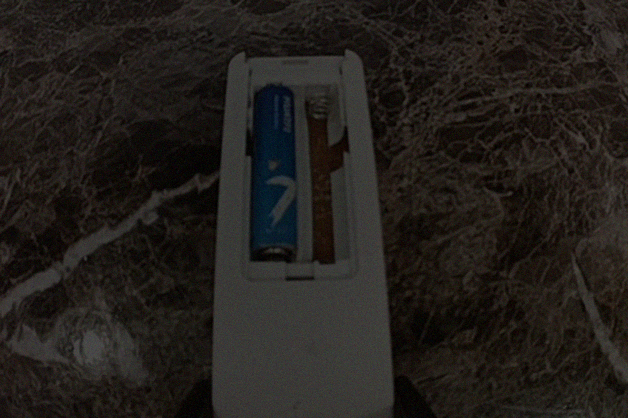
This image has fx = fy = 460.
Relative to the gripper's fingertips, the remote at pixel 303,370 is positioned 0.001 m left, 0.017 m up and 0.005 m back.
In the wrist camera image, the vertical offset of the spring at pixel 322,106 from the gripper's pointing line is 0.050 m up.
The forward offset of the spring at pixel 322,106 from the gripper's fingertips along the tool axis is 0.051 m.
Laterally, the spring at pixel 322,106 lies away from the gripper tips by 0.004 m right.
